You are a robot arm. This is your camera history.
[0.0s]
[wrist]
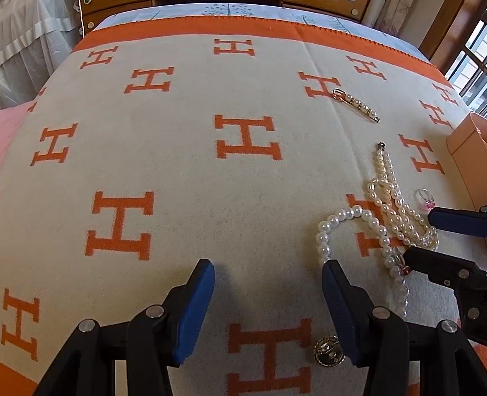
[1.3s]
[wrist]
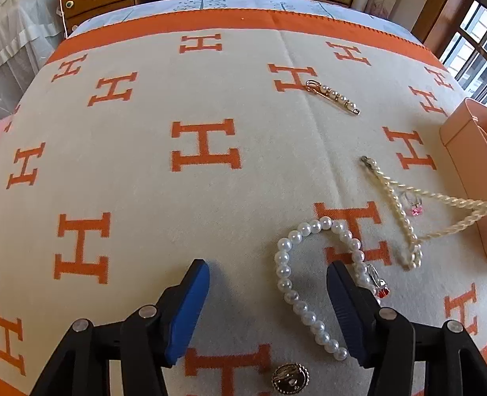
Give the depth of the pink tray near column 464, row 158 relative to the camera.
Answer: approximately 156 millimetres
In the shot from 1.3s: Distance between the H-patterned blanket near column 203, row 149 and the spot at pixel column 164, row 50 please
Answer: approximately 150 millimetres
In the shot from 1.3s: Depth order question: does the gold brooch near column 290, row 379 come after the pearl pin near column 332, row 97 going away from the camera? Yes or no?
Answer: no
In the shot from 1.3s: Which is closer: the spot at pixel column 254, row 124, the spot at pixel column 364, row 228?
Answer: the spot at pixel column 364, row 228
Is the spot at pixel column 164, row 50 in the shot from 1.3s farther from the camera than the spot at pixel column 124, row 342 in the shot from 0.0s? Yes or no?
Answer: yes
